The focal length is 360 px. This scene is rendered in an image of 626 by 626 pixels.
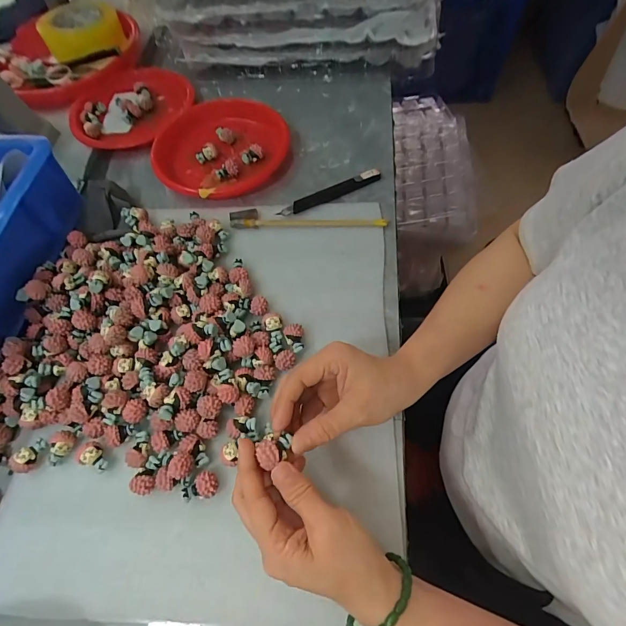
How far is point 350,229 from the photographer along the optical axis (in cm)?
42.5

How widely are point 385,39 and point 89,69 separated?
48.0cm

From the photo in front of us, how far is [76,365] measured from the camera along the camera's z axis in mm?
341

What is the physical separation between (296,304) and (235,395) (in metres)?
0.115

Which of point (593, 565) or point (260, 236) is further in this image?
point (260, 236)

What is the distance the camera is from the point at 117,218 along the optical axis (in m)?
0.442

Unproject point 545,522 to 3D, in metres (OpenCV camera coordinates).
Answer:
(0.143, 0.129, 0.224)

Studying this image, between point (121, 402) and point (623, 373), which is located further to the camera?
point (121, 402)

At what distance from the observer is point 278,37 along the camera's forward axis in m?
0.528

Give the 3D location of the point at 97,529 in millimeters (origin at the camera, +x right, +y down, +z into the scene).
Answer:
(-175, 177, 298)

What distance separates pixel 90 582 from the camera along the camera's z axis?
282 millimetres

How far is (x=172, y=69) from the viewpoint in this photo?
1.915 ft

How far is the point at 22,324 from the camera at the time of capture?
38.1 cm

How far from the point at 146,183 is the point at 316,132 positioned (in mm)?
307

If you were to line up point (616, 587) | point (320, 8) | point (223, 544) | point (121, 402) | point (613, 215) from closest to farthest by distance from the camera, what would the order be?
1. point (616, 587)
2. point (613, 215)
3. point (223, 544)
4. point (121, 402)
5. point (320, 8)

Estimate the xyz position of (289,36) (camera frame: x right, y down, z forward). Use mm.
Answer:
(-34, -397, 524)

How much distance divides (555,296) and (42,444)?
1.413 feet

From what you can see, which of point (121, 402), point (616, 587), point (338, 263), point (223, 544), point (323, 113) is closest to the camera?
point (616, 587)

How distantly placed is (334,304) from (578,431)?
229 millimetres

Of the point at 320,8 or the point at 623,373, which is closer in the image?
the point at 623,373

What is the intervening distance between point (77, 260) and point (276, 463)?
1.031 ft

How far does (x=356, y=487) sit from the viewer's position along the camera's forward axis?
304mm

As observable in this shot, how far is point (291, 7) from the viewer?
0.501 m
